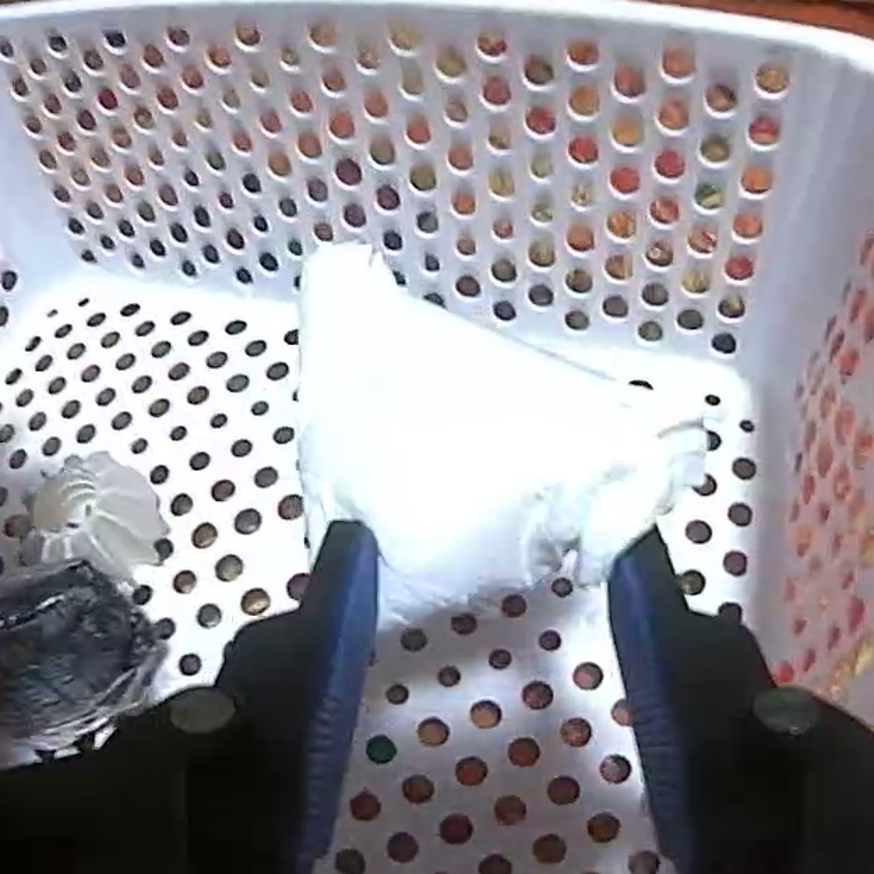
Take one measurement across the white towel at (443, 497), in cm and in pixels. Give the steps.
Actual size ≈ 5.0 cm
Edges: (384, 622), (517, 342)
Size in the image = √((517 - 384)² + (622 - 342)²) = 310 px
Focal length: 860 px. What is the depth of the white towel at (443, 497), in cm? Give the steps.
Depth = focal length · actual size / size in the image = 860 · 5.0 / 310 = 13.9 cm
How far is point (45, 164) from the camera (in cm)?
26.8
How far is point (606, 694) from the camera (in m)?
0.200
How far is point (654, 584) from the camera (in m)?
0.103
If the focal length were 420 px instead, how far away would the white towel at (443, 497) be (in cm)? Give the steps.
Depth = focal length · actual size / size in the image = 420 · 5.0 / 310 = 6.8 cm
